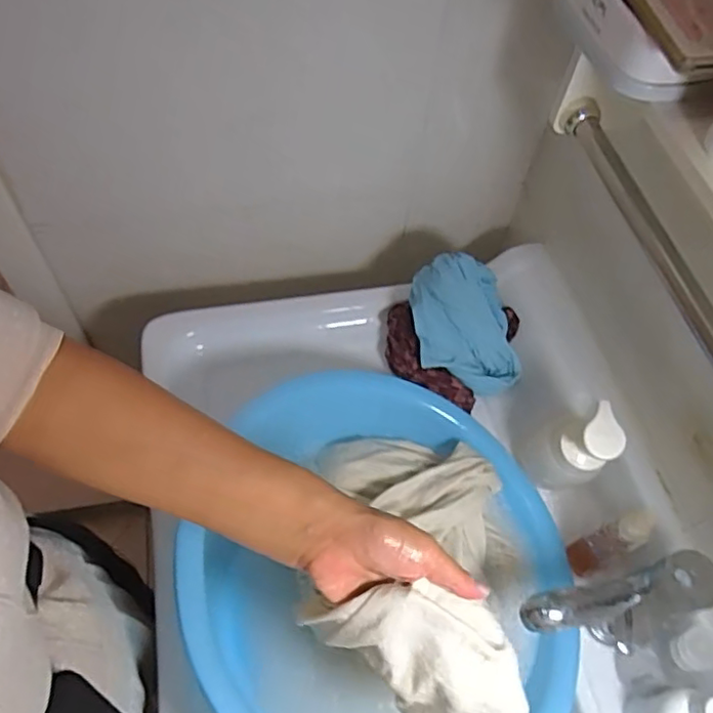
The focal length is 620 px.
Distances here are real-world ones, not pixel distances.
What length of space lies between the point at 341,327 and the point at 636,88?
42.6cm

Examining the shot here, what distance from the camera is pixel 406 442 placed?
2.210ft

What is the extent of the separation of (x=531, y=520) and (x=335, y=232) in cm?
44.5

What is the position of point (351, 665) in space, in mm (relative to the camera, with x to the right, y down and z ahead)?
(-4, 281, 566)

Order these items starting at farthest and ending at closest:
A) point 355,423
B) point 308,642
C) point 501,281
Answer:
point 501,281 → point 355,423 → point 308,642

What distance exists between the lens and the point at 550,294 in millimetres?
744

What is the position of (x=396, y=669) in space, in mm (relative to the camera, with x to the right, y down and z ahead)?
(26, 204, 405)

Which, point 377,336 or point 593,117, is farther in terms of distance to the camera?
point 377,336

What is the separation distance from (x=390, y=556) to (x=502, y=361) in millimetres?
342

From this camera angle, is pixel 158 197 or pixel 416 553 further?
pixel 158 197

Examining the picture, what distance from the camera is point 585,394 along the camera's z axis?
675mm

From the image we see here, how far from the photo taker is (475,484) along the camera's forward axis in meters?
0.61

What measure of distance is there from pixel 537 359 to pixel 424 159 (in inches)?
11.50

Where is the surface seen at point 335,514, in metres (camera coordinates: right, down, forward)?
(-0.013, 0.100, 0.393)

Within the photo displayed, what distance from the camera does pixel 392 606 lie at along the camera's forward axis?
1.287 feet

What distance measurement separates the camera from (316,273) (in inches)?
33.41

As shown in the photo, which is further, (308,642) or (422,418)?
(422,418)

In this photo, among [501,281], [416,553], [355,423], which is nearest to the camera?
[416,553]

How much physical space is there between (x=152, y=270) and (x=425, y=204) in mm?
369

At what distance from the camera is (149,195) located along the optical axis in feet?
2.46

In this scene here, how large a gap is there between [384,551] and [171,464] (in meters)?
0.14

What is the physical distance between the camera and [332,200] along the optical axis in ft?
2.70

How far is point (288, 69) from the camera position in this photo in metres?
0.71
